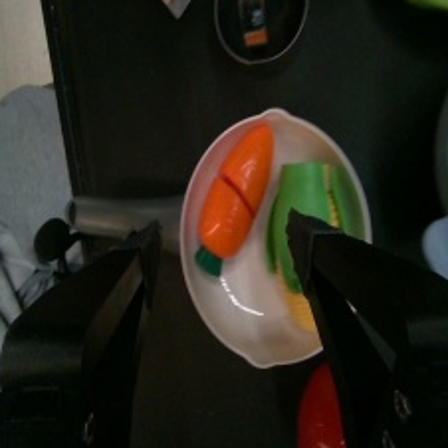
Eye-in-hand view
The real width of the carrot at <232, 201> is roughly 3.3 centimeters.
